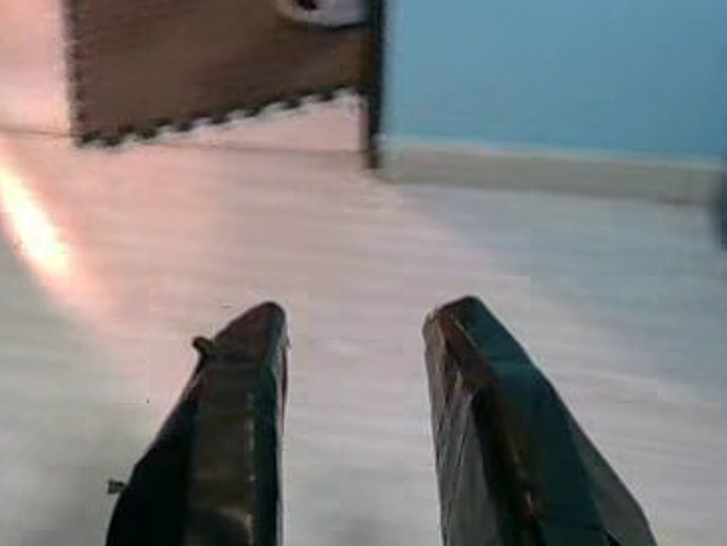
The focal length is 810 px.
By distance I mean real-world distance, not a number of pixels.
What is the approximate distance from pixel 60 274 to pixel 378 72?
46.1cm

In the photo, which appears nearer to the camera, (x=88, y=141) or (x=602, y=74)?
(x=602, y=74)

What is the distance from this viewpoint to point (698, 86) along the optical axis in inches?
35.01

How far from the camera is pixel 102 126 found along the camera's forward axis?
1.130 m

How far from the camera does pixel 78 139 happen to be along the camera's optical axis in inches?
44.25

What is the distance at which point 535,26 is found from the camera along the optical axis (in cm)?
85.7

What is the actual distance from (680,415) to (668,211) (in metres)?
0.271

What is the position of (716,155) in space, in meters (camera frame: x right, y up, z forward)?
(0.398, 0.135, 0.958)

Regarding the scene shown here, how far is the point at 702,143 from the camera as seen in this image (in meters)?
0.947

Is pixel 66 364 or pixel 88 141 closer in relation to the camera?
pixel 66 364

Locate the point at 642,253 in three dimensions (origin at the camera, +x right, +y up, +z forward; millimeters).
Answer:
(321, 24, 976)

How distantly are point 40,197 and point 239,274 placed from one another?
318 millimetres

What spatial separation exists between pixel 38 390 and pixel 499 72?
626 millimetres

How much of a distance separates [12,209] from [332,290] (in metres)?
0.458

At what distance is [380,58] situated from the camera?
917 mm

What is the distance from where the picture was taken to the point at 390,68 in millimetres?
924

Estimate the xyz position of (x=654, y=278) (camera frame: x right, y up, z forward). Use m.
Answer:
(0.326, -0.005, 0.952)

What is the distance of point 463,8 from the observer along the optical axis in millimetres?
852

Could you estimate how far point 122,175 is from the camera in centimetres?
108.3

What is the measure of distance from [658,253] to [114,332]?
63.9cm
